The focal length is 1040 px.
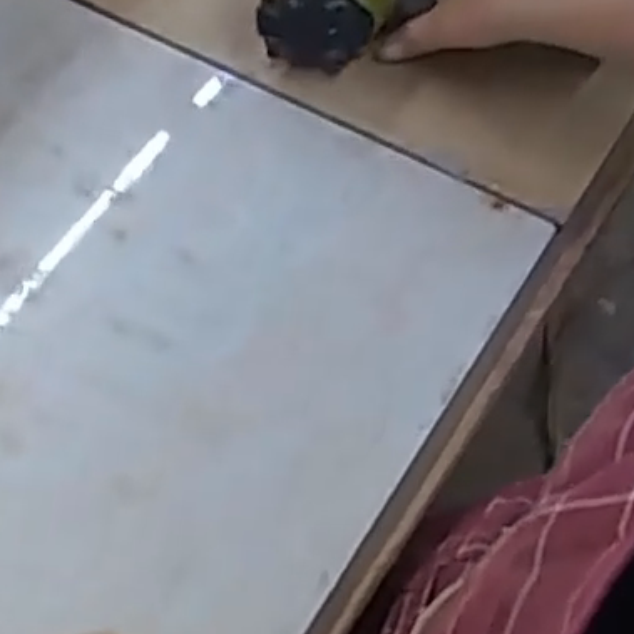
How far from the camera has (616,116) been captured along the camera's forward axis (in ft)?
1.827

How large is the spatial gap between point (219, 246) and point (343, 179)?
2.97 inches

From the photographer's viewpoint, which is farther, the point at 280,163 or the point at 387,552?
the point at 280,163

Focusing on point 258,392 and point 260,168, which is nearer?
point 258,392

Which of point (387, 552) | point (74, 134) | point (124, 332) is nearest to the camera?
point (387, 552)

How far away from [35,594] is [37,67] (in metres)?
0.296

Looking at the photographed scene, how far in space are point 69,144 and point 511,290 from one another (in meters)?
0.243

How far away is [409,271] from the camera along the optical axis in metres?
0.521

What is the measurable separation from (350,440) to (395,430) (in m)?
0.021

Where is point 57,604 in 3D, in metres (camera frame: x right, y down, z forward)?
(-0.108, 0.120, 0.436)

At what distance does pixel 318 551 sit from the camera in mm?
447

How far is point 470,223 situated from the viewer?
531 millimetres

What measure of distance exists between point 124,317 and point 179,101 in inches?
5.25

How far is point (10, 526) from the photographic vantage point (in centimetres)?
45.7

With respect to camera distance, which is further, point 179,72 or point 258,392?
point 179,72

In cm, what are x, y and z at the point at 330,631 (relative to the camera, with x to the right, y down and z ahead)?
(0.6, 13.0, 43.5)

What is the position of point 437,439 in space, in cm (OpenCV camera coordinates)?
(5.5, 5.6, 47.6)

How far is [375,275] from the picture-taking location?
521 mm

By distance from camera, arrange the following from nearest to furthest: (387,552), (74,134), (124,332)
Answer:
(387,552) → (124,332) → (74,134)

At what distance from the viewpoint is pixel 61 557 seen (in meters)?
0.448

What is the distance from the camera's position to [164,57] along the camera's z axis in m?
0.586

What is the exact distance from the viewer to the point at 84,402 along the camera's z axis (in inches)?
19.04

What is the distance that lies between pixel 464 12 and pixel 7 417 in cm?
29.5
